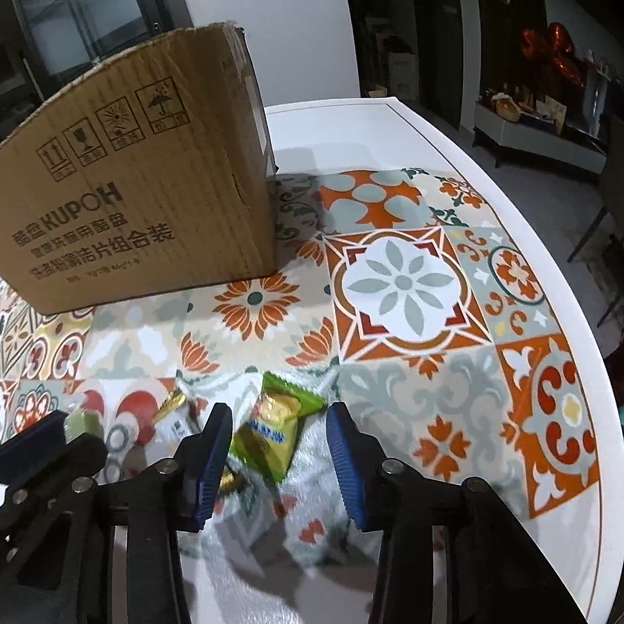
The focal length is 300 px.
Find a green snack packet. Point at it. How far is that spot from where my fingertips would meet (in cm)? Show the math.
Where the fingertips would meet: at (281, 412), depth ≈ 12.9 cm
Green snack packet: at (265, 440), depth ≈ 12.6 cm
Forward = object depth - fingertip depth = 12.6 - 12.9 = -0.3 cm
Right of the fingertips ≈ -0.7 cm
Down from the fingertips ≈ 1.3 cm
Straight-line distance = √(forward² + right² + down²) = √((-0.3)² + (-0.7)² + 1.3²) = 1.5 cm
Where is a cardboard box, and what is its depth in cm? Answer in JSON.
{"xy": [131, 185], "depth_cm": 11.9}
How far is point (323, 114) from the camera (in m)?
0.353
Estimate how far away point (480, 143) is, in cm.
153.2
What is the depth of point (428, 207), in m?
0.199
